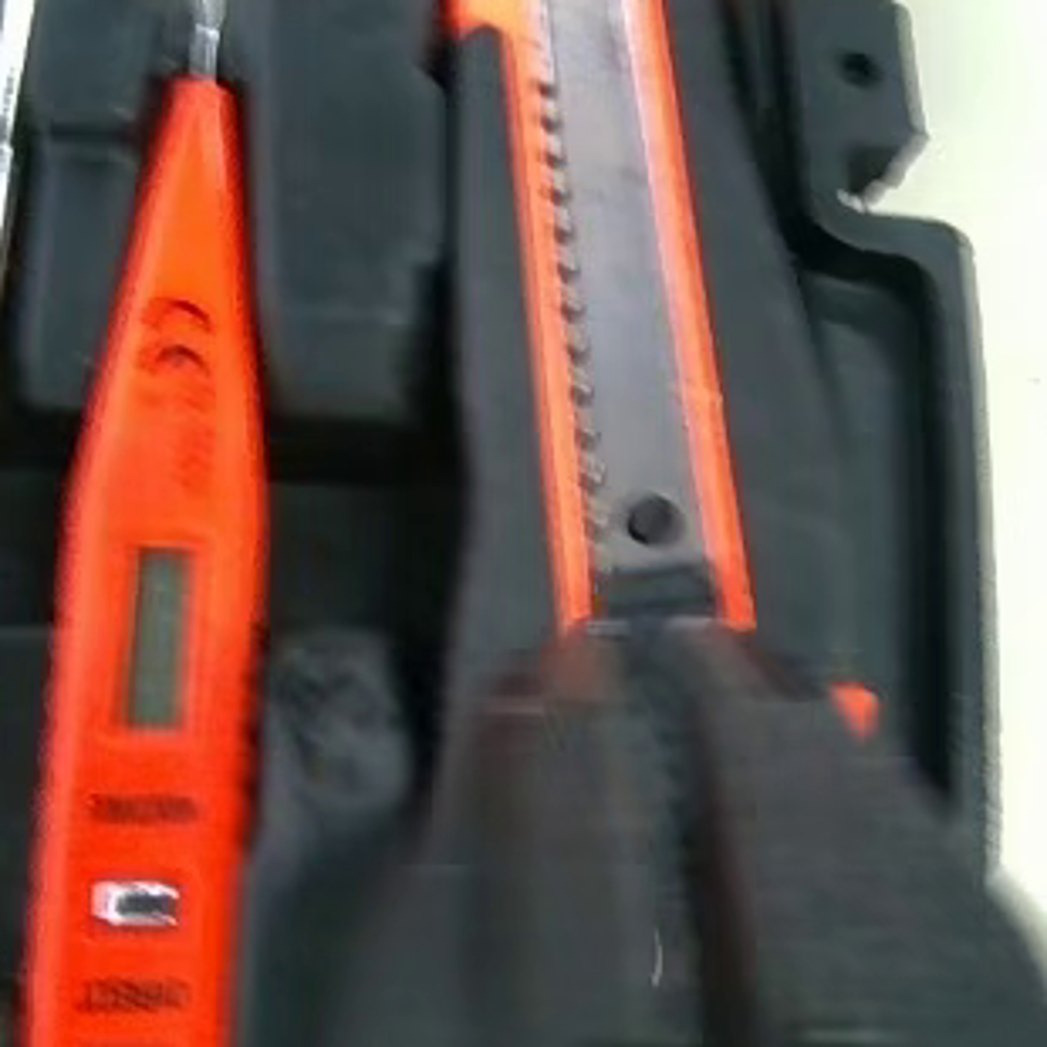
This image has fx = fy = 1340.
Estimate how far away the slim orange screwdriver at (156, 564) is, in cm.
11.9
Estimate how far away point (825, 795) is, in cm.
7.0
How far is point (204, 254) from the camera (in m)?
0.13
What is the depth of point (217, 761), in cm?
11.5
